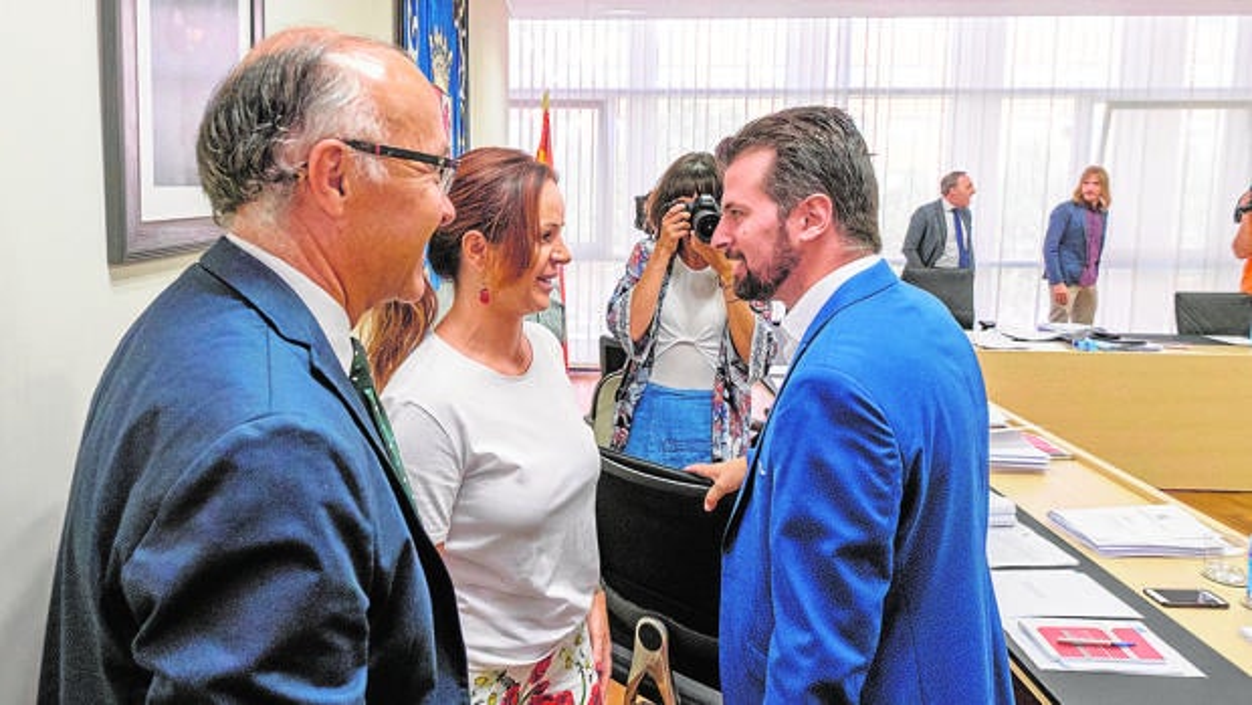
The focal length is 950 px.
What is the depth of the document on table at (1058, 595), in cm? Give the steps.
Opposite edges: (1000, 615), (1139, 613)
Actual size ≈ 26.1 cm
Apparent size = √((1139 − 1000)² + (615 − 613)²) = 139 px
Depth = focal length × actual size / apparent size = 950 × 26.1 / 139 = 178.4 cm
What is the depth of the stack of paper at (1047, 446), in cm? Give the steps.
Opposite edges: (1022, 430), (1071, 458)
Actual size ≈ 17.1 cm
Apparent size = √((1071 − 1022)² + (458 − 430)²) = 56 px
Depth = focal length × actual size / apparent size = 950 × 17.1 / 56 = 290.1 cm
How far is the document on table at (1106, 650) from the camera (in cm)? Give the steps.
Opposite edges: (1008, 630), (1203, 675)
Actual size ≈ 32.6 cm
Apparent size = √((1203 − 1008)² + (675 − 630)²) = 200 px
Depth = focal length × actual size / apparent size = 950 × 32.6 / 200 = 154.8 cm
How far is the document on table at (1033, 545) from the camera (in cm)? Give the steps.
Opposite edges: (988, 561), (1078, 560)
Actual size ≈ 19.2 cm
Apparent size = √((1078 − 988)² + (561 − 560)²) = 90 px
Depth = focal length × actual size / apparent size = 950 × 19.2 / 90 = 202.7 cm
